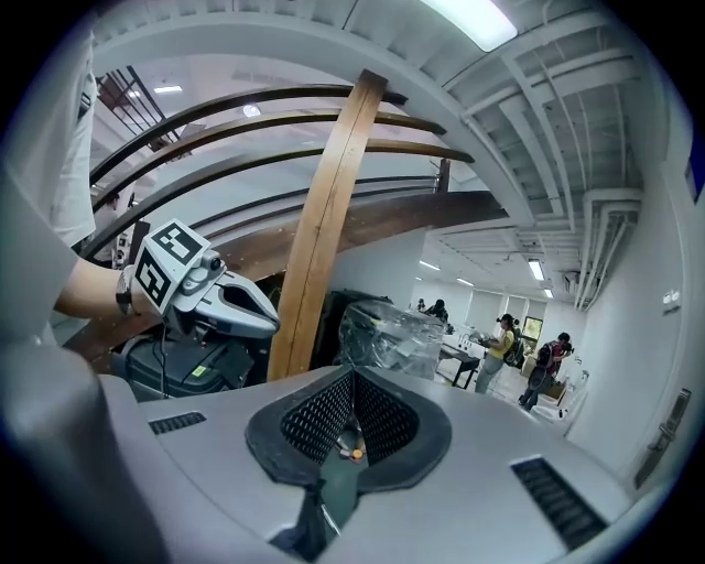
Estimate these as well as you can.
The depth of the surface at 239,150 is 114 cm.
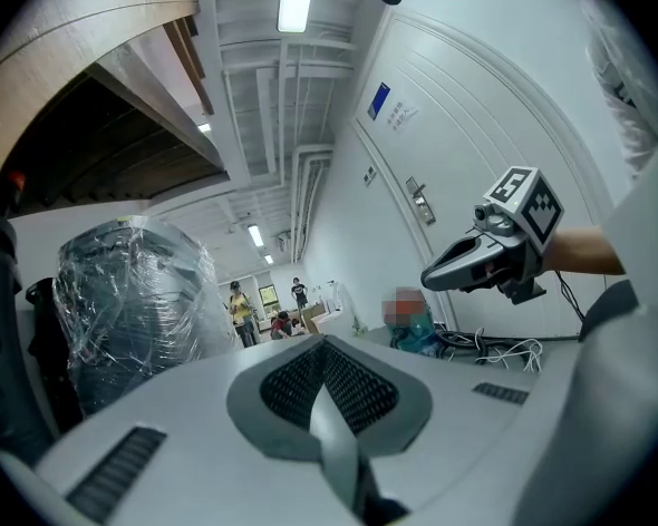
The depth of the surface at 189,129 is 66 cm.
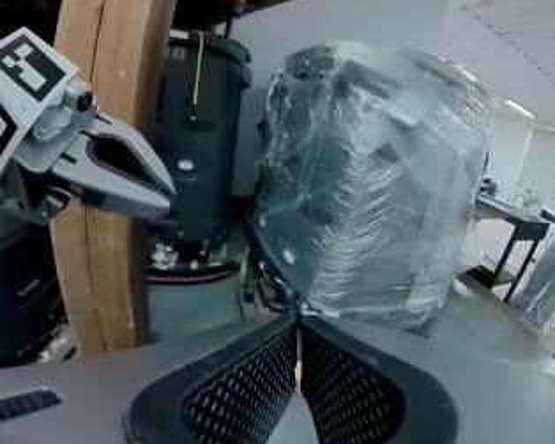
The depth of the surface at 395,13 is 156 cm.
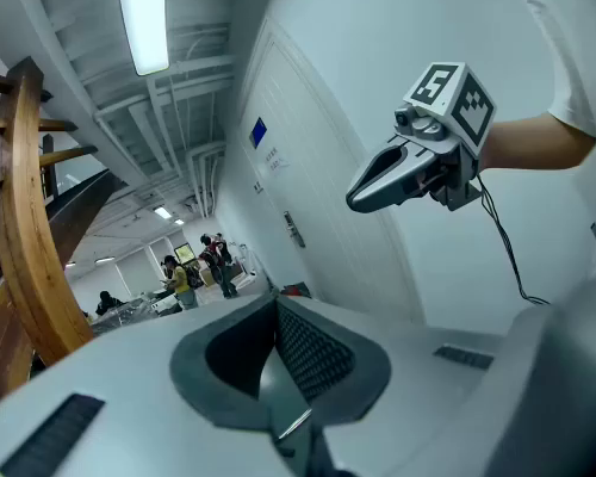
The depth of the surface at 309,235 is 143 cm.
